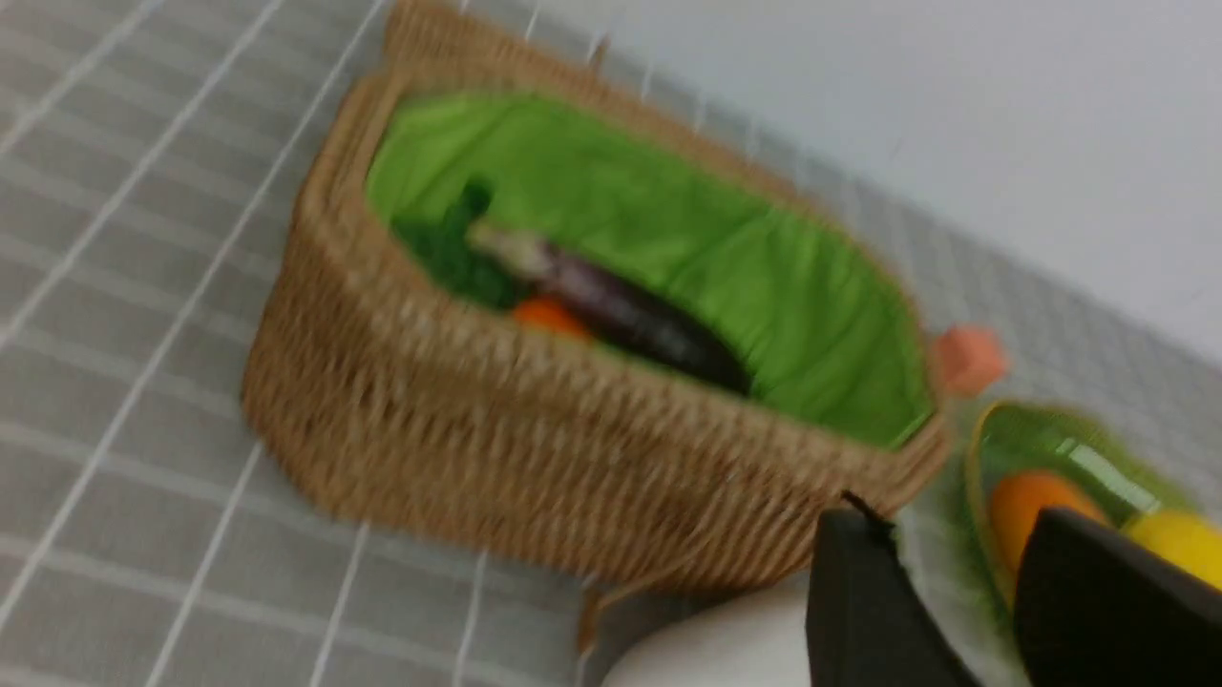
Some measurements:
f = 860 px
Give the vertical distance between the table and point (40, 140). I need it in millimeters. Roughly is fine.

0

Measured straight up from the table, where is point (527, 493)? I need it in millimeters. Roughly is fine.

57

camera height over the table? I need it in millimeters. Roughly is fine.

318

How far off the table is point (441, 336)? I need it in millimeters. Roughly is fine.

123

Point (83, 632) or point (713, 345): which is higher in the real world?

point (713, 345)

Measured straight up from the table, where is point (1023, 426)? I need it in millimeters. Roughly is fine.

30

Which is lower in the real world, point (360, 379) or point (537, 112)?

point (360, 379)

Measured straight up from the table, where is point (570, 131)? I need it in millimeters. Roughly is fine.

117

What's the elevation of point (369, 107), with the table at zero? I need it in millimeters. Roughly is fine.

125

